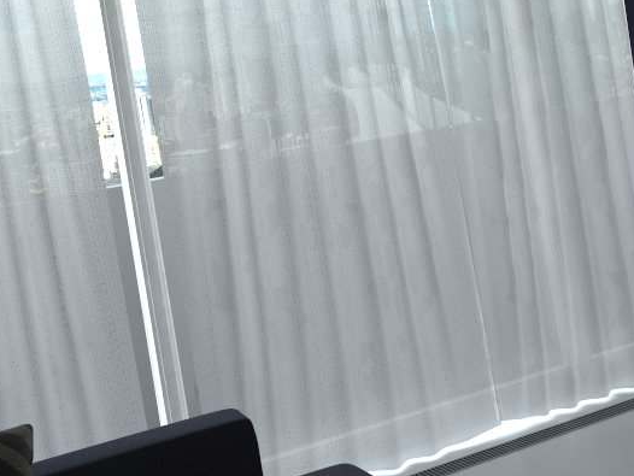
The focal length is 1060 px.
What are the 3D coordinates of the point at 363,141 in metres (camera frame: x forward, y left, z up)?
(3.96, -0.17, 0.36)

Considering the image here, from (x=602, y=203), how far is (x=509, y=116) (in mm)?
560

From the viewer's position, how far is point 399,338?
13.2 feet

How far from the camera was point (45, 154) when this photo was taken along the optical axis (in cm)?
361

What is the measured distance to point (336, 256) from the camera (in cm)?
395

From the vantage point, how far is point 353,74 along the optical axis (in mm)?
3928

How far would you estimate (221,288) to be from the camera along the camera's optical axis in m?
3.74

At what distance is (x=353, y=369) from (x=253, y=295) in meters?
0.49

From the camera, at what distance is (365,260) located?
12.8 ft

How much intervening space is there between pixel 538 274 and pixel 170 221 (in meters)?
1.46

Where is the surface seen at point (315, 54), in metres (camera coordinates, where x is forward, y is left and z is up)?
(3.86, 0.01, 0.67)

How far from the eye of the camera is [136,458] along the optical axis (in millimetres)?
3079

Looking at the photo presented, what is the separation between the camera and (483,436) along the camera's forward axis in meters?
4.19

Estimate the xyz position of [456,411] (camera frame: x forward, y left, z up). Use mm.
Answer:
(4100, -528, -649)

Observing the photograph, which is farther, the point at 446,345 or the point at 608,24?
the point at 608,24

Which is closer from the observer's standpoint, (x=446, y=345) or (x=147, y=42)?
(x=147, y=42)

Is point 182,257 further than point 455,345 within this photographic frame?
No

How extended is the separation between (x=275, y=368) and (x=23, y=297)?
89 centimetres

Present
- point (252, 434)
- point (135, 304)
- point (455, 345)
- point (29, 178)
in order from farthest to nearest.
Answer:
point (455, 345), point (135, 304), point (29, 178), point (252, 434)

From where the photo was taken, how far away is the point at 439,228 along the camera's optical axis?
160 inches

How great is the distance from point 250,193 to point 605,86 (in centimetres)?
161

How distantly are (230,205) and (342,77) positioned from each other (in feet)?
2.04

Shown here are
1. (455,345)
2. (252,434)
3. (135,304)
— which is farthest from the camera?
(455,345)
